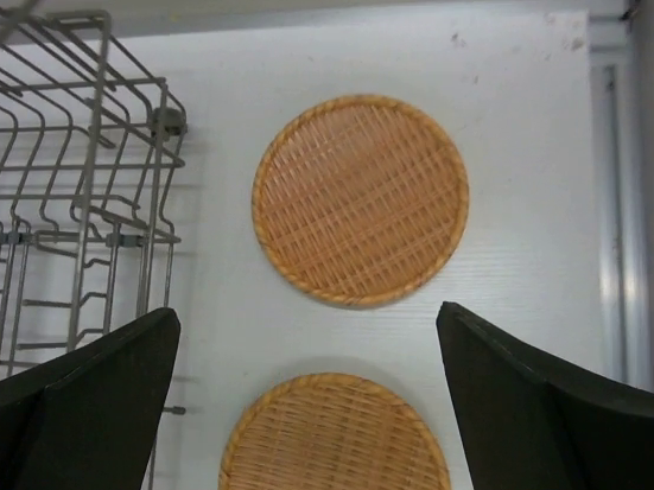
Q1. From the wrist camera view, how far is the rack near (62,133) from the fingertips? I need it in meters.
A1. 0.419 m, roughly.

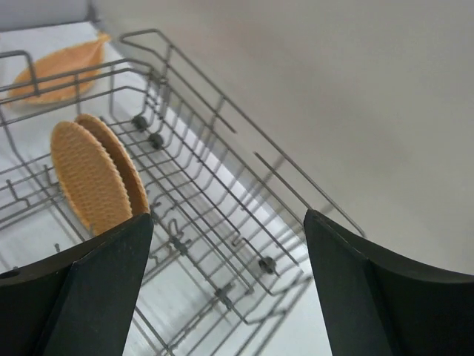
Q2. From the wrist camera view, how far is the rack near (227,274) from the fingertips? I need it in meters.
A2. 0.402 m, roughly.

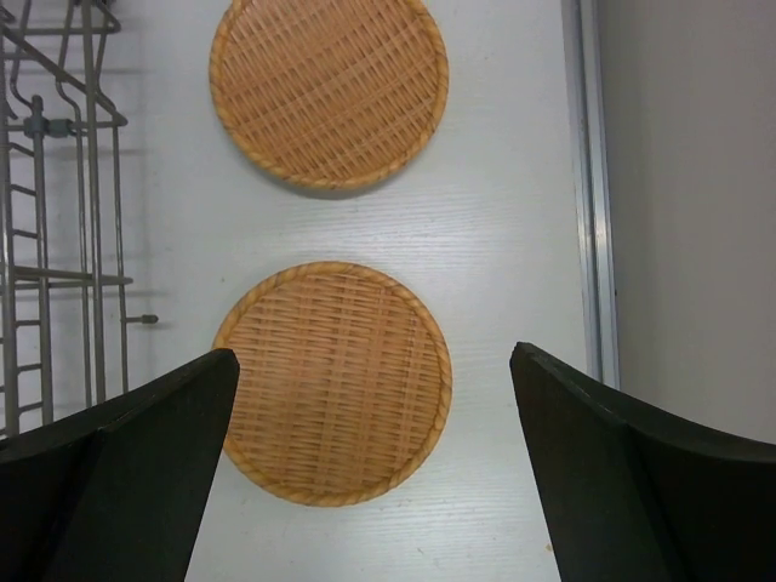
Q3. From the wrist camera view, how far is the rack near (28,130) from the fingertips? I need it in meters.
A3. 0.319 m, roughly.

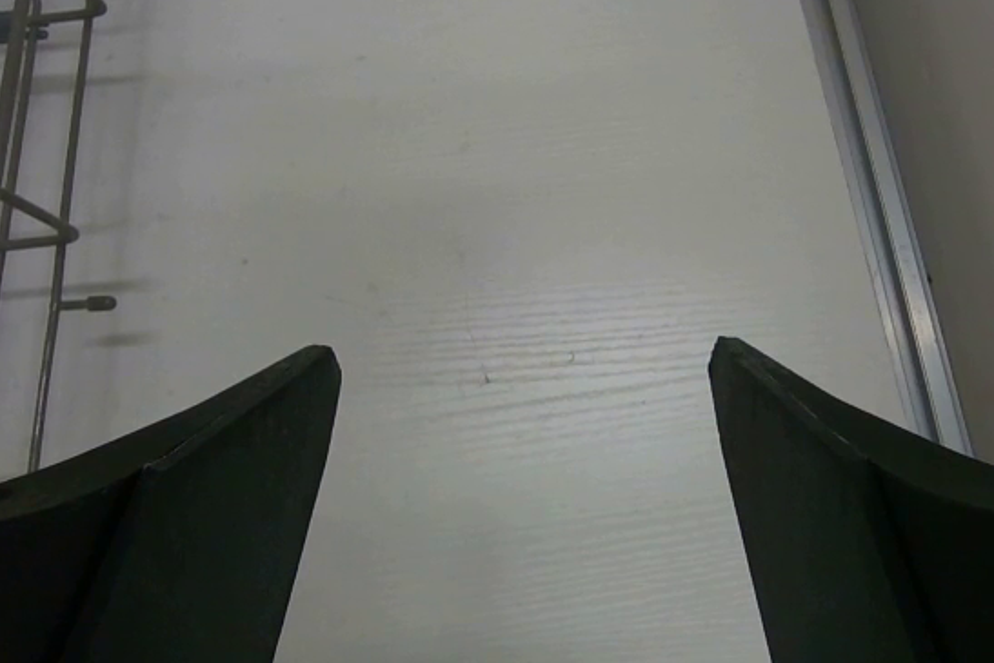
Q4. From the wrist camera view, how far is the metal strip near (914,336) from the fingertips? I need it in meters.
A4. 0.255 m, roughly.

